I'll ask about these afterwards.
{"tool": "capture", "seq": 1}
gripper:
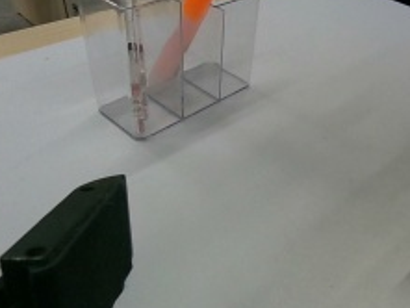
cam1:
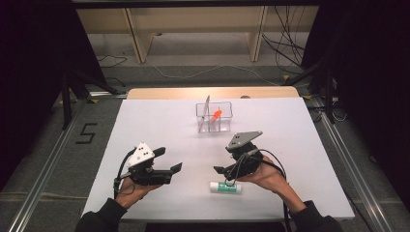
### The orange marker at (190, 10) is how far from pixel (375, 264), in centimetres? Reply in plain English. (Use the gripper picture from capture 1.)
The actual distance between pixel (375, 264) and the orange marker at (190, 10) is close to 20.1 cm.

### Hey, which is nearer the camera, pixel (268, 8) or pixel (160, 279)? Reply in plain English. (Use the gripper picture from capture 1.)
Of pixel (268, 8) and pixel (160, 279), the one in front from the camera's view is pixel (160, 279).

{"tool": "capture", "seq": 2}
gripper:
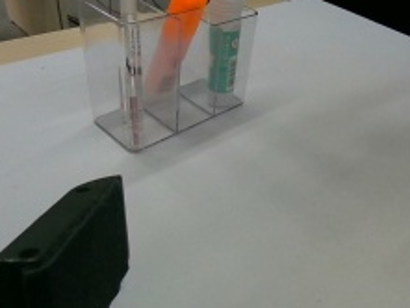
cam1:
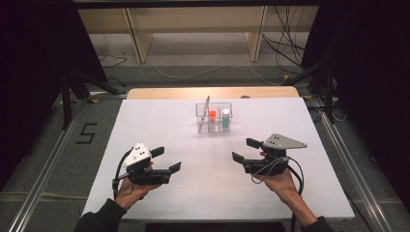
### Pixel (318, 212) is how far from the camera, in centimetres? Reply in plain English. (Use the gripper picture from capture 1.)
In camera coordinates, pixel (318, 212) has a depth of 25.6 cm.

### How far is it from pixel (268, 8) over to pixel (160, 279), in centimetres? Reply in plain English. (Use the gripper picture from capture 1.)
The direct distance between pixel (268, 8) and pixel (160, 279) works out to 41.2 cm.

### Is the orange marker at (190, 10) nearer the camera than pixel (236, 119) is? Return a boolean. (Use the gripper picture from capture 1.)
true

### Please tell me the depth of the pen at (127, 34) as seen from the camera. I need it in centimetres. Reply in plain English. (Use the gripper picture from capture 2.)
The range from the camera to the pen at (127, 34) is 25.7 cm.

